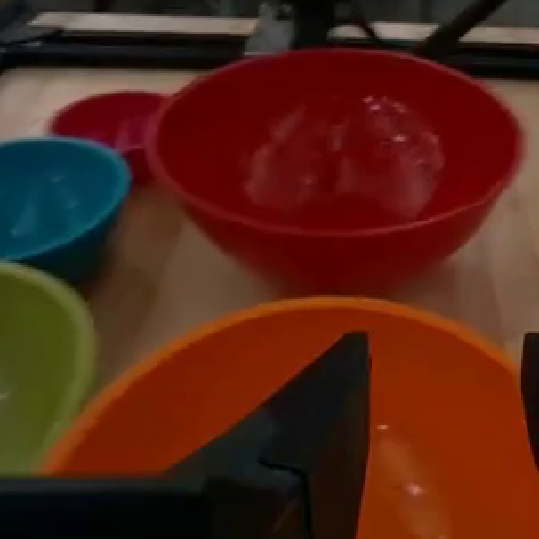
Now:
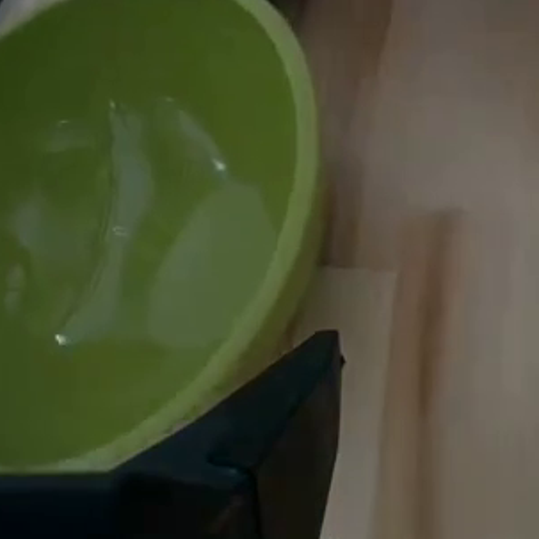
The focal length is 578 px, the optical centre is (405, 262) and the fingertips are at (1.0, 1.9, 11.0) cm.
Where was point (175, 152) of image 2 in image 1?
out of view
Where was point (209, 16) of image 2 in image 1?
[23, 297]
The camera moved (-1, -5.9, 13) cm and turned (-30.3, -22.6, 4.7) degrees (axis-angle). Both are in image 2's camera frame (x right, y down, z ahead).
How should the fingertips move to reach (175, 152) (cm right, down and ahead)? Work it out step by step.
In image 1: out of view, so can't triangulate
Depth ≈ 25.3 cm
Right of the camera = (x - centre x) · depth / focal length = (175 - 405) · 25.3 / 578 = -10.1 cm
Down from the camera = (y - centre y) · depth / focal length = (152 - 262) · 25.3 / 578 = -4.8 cm
From the fingertips = (right, down, depth) - fingertips = (-10.1, -4.8, 25.3) - (1.0, 1.9, 11.0) = (-11.1, -6.7, 14.3) cm
Between the fingers? no
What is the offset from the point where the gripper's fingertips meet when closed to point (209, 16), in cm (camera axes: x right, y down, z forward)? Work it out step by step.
In image 1: (23, 297)
Lens distortion: small
Without the rotation = (23, 297) rotated by (30.3, 22.6, -4.7) degrees = (269, 9)
Parallax in x = 269 - 209 = 60 px
Pixels from centre = 269 - 405 = -136 px
Depth = (focal length · move right - pixels from centre · move ahead) / parallax = (578 · (-1) - (-136) · 13) / 60 = (-578 - (-1768)) / 60 = 1190 / 60 = 19.8 cm
Right of the camera = (x - centre x) · depth / focal length = (209 - 405) · 19.8 / 578 = -6.7 cm
Down from the camera = (y - centre y) · depth / focal length = (16 - 262) · 19.8 / 578 = -8.4 cm
From the fingertips = (right, down, depth) - fingertips = (-6.7, -8.4, 19.8) - (1.0, 1.9, 11.0) = (-7.7, -10.3, 8.8) cm
Between the fingers? no
